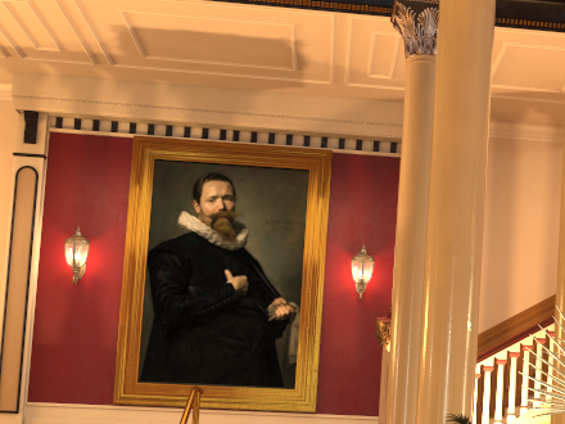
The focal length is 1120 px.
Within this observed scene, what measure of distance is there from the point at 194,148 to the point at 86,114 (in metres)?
1.38

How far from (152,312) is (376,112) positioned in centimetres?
384

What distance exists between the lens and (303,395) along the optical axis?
14423mm

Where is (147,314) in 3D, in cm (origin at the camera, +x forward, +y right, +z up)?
(1474, -169, -132)

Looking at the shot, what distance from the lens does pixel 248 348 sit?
14.6 m

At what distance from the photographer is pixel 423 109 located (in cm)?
1006

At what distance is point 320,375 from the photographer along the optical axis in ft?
47.6

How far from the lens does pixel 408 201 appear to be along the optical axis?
9930mm

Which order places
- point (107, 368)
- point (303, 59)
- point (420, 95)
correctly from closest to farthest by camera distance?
point (420, 95), point (303, 59), point (107, 368)

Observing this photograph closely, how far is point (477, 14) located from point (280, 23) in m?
5.67

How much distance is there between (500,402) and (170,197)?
19.2 feet

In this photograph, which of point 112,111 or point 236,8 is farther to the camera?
point 112,111

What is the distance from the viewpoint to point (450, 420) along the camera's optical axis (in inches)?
231

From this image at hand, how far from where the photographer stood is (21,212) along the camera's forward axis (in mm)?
14945

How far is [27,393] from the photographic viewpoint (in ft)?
47.9

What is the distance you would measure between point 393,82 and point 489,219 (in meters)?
2.44

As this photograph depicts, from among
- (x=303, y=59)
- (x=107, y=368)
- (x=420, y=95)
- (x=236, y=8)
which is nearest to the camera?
(x=420, y=95)

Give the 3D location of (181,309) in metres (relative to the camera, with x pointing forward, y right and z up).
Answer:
(14.73, -1.26, -1.26)

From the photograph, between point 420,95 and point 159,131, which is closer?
point 420,95

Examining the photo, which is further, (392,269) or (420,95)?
(392,269)

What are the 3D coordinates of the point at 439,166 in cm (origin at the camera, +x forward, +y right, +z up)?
(675, 94, 28)

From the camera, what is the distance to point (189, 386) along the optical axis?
47.7 ft

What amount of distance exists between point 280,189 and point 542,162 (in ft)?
11.8
